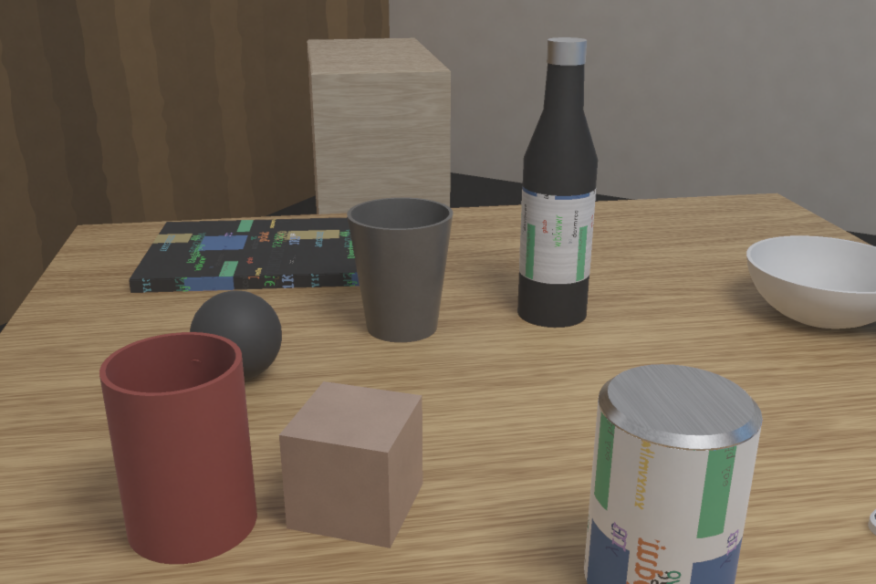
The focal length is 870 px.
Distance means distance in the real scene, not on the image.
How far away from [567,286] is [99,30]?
9.093ft

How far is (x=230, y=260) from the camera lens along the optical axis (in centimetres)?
83.9

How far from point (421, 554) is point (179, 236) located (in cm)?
54.5

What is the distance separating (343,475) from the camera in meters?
0.462

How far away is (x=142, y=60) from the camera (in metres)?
3.194

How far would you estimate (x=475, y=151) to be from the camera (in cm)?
456.0

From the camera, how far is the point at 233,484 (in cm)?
46.0

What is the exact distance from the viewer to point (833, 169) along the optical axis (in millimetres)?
3729

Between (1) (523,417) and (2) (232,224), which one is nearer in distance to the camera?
(1) (523,417)

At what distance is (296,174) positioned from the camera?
13.500 feet

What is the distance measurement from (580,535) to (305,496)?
0.154 meters

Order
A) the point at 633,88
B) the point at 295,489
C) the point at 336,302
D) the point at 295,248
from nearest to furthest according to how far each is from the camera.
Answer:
the point at 295,489 → the point at 336,302 → the point at 295,248 → the point at 633,88

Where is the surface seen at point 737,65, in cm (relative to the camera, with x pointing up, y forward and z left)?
(98.8, 377.7, -130.5)

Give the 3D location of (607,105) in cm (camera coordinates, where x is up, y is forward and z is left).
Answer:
(88.8, 412.6, -80.5)

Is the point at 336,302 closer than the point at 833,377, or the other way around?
the point at 833,377

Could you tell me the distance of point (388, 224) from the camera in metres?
0.732

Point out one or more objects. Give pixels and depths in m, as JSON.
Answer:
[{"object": "mug", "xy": [181, 445], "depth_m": 0.433}, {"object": "ball", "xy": [243, 327], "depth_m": 0.609}]

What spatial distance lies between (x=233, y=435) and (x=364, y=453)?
0.227ft
